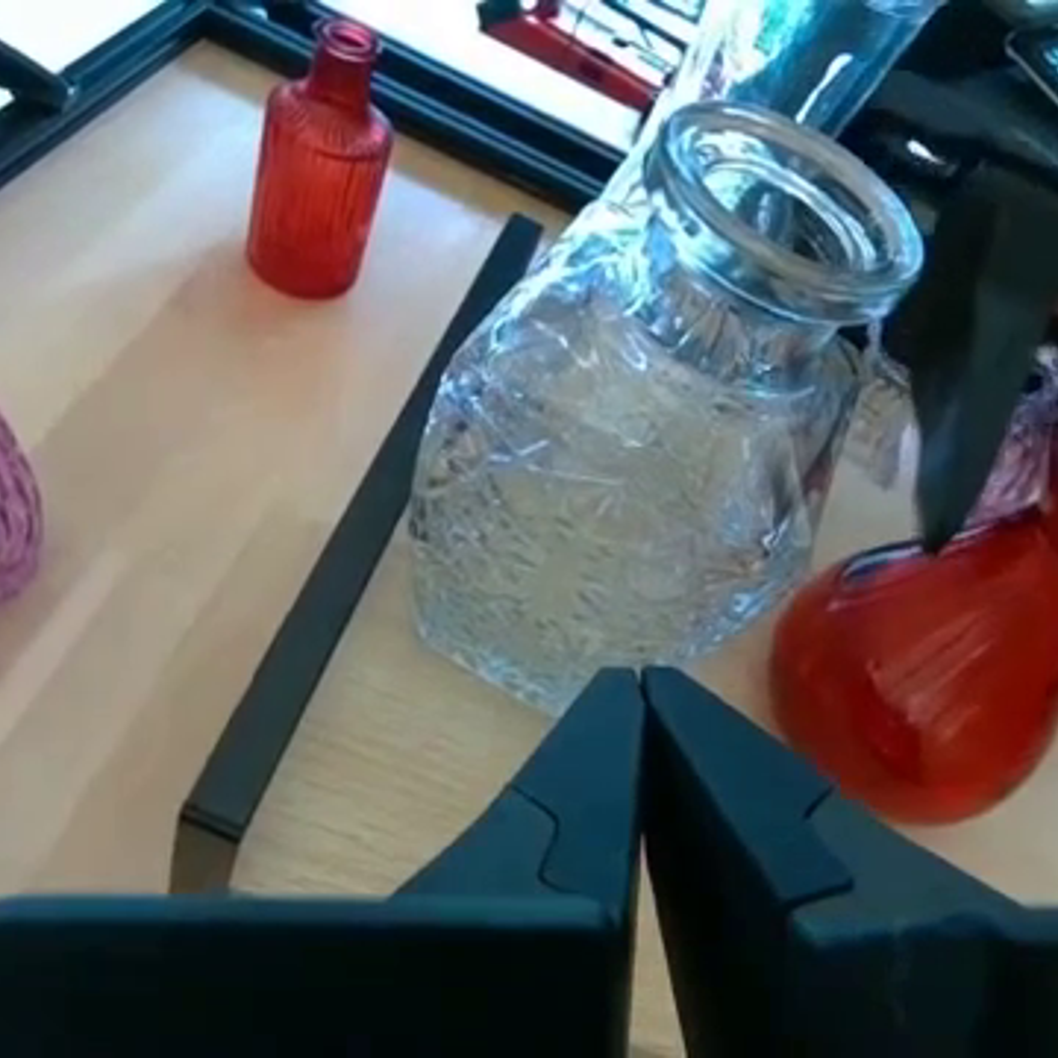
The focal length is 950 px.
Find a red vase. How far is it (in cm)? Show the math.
Position in the image: (321, 130)
Opposite edges: (263, 150), (382, 167)
Apparent span = sqrt((382 - 263)^2 + (167 - 150)^2) = 120 px
Real span ≈ 5.6 cm
Depth = focal length * real span / apparent span = 950 * 5.6 / 120 = 44.3 cm
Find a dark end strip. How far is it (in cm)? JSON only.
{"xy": [245, 759], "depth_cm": 16.2}
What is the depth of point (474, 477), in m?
0.174
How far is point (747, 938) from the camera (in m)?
0.066
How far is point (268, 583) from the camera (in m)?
0.388
